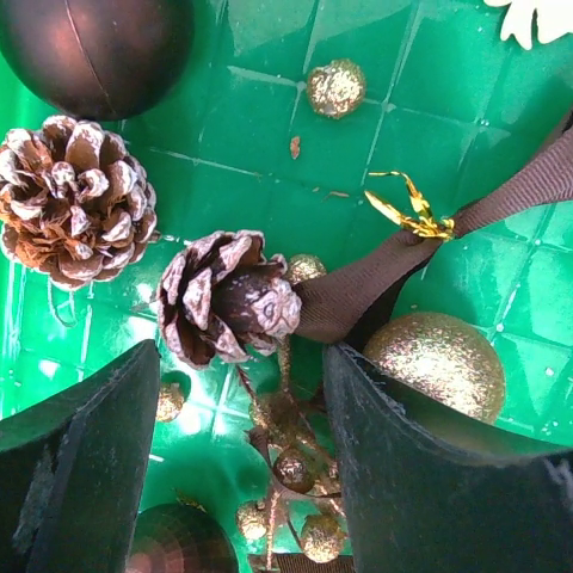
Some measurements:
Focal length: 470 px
Which way would a fan aimed from the gold glitter ball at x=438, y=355 at the dark brown bauble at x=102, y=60 push the air, right or left as seen by the camera? Answer: Left.
Which side edge of the image is the dark brown bauble not nearer to than the gold glitter ball, left or right? Answer: Right.
If the robot collected items in top-down order as shown in the photo, which of the frosted pine cone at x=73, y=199 or the gold glitter ball would be collected later? Answer: The gold glitter ball.
Discarding the one that sits higher in the picture, which of the gold glitter ball or the frosted pine cone is kept? Answer: The gold glitter ball.
To separate the frosted pine cone from the gripper, is it good advice to move the frosted pine cone toward the camera image's right? Answer: No.
